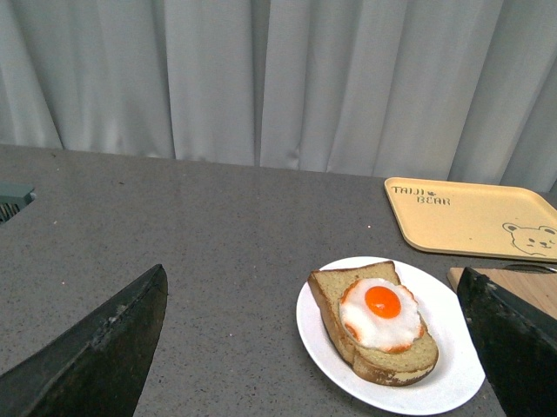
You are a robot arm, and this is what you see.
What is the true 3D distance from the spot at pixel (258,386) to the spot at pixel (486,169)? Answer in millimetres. 639 millimetres
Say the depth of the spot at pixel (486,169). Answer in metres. 0.710 metres
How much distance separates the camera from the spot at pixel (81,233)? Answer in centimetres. 52.8 centimetres
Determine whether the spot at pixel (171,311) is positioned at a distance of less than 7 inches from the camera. No
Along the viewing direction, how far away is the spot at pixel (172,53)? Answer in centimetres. 63.7 centimetres
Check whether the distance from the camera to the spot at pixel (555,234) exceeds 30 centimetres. Yes
